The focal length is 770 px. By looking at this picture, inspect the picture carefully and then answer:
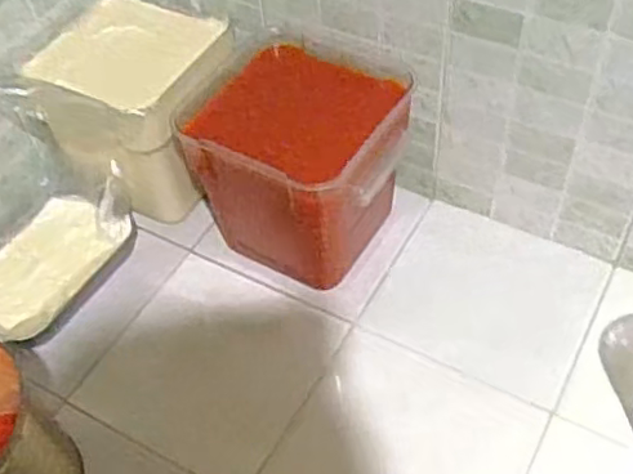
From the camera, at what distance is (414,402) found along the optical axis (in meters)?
0.700

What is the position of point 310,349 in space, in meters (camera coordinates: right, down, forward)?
(-0.006, 0.108, 0.738)

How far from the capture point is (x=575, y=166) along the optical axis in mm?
715

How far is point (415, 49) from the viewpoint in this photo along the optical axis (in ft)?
2.359

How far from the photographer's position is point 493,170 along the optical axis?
30.50 inches

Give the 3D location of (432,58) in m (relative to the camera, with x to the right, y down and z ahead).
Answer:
(0.108, -0.167, 0.717)

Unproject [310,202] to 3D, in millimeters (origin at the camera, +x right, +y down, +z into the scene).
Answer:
(-5, -29, 652)

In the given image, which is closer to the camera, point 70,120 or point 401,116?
point 401,116

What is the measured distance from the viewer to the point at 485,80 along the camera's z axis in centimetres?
70.1

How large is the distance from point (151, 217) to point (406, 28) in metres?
0.347

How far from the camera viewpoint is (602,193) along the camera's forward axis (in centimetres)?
72.1

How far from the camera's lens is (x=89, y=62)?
758mm

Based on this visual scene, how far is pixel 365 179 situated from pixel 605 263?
0.279m

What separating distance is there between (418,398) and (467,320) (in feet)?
0.316

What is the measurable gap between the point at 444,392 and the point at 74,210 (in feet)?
1.439

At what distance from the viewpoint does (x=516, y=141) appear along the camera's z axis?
731 millimetres

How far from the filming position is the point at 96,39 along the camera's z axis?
788 millimetres

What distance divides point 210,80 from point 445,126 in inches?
9.26

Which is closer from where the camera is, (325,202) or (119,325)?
(325,202)

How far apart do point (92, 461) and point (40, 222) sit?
28.3cm

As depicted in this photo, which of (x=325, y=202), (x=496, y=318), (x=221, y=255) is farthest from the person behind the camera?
(x=221, y=255)

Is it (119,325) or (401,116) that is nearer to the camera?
(401,116)

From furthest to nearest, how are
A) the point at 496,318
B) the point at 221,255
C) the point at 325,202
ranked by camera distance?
the point at 221,255 > the point at 496,318 > the point at 325,202
